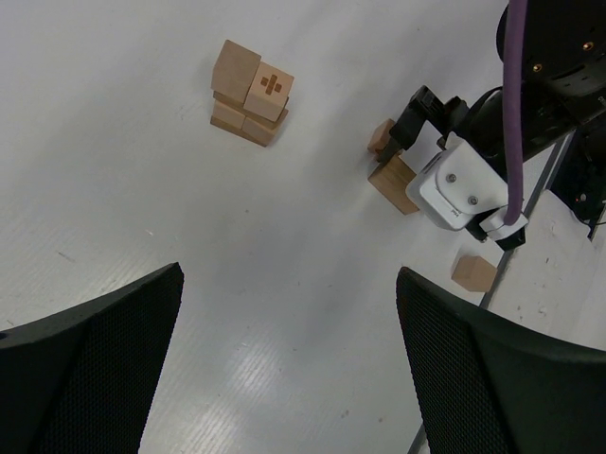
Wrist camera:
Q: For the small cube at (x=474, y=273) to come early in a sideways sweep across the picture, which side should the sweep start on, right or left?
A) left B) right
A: B
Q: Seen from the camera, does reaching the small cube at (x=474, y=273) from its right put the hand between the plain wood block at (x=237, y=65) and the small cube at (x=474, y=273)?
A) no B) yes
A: A
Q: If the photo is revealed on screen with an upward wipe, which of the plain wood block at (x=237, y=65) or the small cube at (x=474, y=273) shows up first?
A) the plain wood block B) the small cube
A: B
